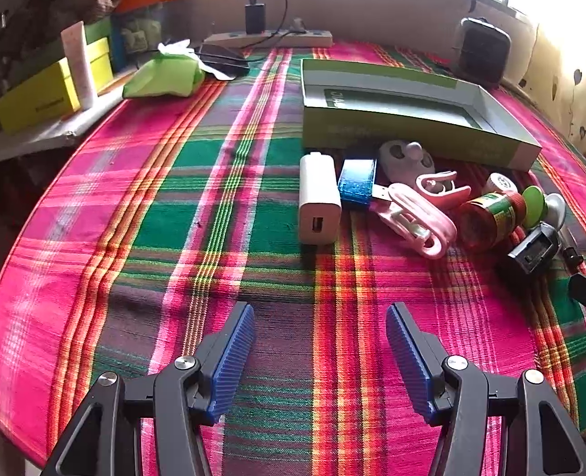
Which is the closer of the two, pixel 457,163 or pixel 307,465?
Pixel 307,465
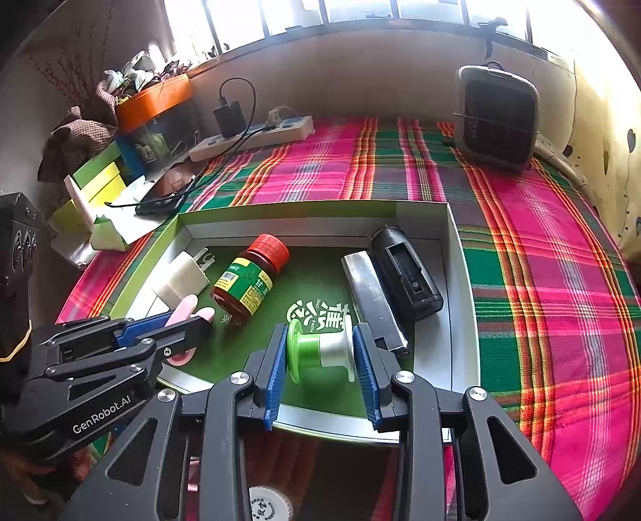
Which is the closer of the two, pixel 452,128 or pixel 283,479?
Pixel 283,479
